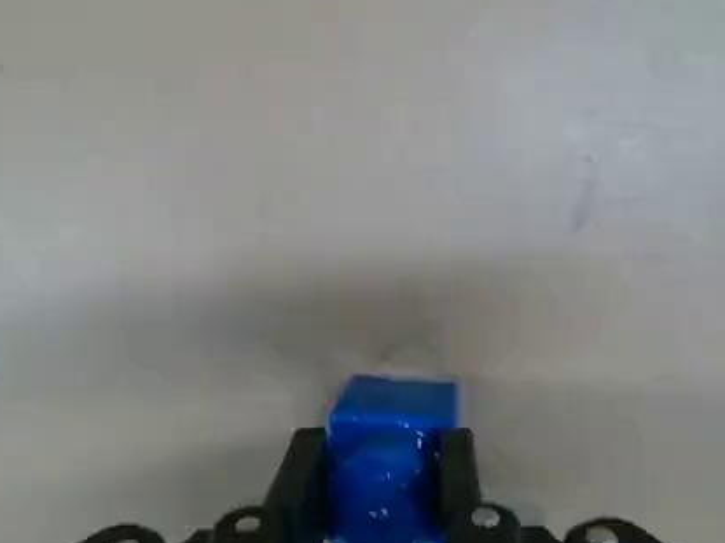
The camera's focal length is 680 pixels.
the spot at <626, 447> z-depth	7.3 inches
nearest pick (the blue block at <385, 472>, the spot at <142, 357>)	the blue block at <385, 472>
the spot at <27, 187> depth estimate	8.2 inches
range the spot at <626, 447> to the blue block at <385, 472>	3.1 inches
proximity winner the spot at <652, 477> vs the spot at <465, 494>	the spot at <465, 494>
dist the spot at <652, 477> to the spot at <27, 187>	7.8 inches
